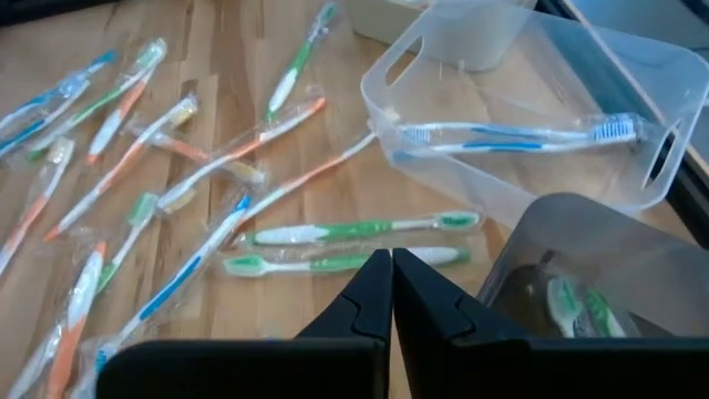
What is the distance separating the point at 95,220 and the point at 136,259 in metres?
0.069

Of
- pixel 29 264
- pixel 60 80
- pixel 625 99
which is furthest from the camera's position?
pixel 60 80

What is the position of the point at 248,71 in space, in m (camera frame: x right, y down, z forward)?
(-0.128, -0.144, 0.407)

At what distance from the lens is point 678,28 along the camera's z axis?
4.993ft

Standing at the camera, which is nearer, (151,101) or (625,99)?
(625,99)

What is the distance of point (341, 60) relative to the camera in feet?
1.300

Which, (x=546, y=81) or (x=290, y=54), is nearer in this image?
(x=546, y=81)

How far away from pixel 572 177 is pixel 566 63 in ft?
0.425

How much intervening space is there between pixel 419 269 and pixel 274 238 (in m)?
0.216

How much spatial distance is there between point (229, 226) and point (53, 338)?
14.7 centimetres

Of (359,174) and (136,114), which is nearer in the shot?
(359,174)

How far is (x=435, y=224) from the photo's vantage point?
0.908ft

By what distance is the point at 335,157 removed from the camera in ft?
1.071

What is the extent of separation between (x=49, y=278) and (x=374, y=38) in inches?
15.22

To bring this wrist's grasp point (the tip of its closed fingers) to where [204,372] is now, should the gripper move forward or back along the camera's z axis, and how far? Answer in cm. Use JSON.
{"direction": "back", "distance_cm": 7.4}

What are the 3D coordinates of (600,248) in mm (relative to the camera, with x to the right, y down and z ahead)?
(146, 31, 217)

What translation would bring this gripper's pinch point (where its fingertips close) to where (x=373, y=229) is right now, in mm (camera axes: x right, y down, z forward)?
(-1, 6, 172)

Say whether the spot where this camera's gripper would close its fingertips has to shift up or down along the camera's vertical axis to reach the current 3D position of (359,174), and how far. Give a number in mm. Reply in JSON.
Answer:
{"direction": "up", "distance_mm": 39}

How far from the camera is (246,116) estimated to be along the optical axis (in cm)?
36.9

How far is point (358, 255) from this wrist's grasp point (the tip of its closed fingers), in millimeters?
164

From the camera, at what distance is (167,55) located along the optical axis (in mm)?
444

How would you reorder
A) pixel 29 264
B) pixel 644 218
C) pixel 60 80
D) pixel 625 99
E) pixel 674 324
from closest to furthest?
1. pixel 674 324
2. pixel 644 218
3. pixel 625 99
4. pixel 29 264
5. pixel 60 80

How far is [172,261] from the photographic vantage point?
0.960 feet

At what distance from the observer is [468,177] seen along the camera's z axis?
0.255m

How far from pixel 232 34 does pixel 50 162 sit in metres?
0.245

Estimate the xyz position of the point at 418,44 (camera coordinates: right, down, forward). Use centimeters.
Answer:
(5.9, -16.0, 37.3)

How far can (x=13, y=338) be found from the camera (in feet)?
0.903
